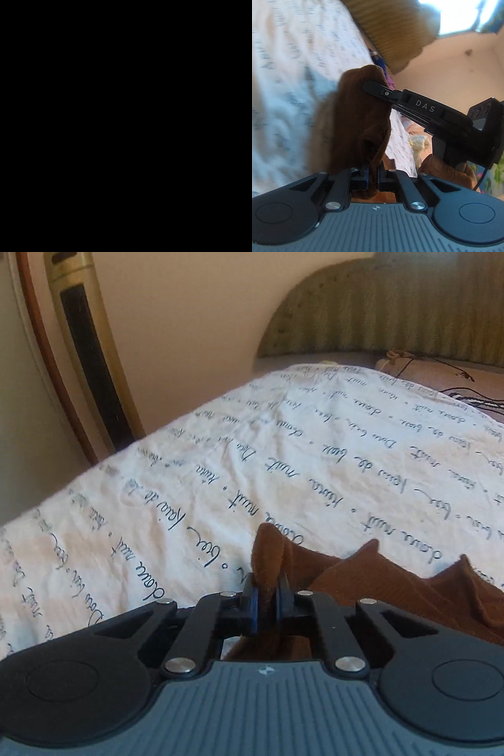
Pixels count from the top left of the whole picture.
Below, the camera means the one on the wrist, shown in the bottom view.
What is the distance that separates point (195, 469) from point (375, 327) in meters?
0.775

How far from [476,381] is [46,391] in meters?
1.444

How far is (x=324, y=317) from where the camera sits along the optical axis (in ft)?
2.345

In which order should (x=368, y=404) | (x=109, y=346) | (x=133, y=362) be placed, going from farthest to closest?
(x=133, y=362), (x=109, y=346), (x=368, y=404)

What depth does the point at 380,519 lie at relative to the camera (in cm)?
28.7

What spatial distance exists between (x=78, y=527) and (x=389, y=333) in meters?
0.967

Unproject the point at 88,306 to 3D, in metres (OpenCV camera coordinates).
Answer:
(-0.410, -0.487, 0.502)

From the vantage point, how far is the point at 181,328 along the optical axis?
732mm

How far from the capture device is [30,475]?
0.726m

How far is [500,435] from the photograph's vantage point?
33.2 centimetres

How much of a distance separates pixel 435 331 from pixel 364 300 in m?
0.289

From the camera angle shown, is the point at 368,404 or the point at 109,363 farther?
the point at 109,363

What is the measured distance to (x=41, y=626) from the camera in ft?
0.747

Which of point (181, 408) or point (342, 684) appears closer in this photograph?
point (342, 684)

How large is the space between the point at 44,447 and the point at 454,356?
4.799ft

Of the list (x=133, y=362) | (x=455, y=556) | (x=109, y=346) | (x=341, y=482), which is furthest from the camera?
(x=133, y=362)

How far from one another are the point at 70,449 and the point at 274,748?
1.043 meters

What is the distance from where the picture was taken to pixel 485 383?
67.6 cm

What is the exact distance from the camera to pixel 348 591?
188 mm

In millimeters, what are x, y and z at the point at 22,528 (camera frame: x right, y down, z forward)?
(-325, 32, 311)

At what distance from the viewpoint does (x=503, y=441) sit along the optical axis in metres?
0.325

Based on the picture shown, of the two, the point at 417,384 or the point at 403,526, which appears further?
the point at 417,384

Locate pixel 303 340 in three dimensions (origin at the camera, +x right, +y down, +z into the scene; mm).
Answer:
(149, -498, 768)
